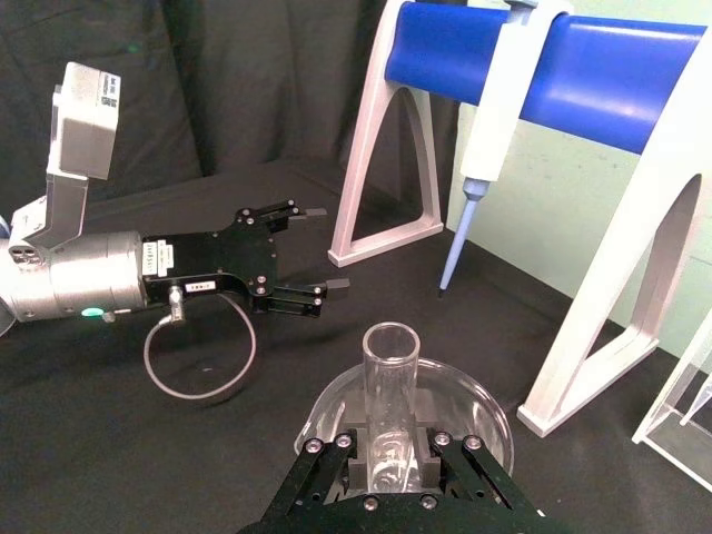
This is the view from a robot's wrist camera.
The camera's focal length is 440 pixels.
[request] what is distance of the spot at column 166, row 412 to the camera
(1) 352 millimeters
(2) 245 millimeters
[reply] (1)
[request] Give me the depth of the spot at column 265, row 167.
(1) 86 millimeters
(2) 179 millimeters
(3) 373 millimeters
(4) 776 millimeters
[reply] (4)
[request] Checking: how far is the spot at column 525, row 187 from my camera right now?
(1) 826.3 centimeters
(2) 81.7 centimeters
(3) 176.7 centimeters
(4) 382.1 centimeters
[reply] (2)
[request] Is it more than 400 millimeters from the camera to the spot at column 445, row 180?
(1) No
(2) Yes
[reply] (2)
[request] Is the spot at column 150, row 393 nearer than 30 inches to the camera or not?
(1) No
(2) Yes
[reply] (2)
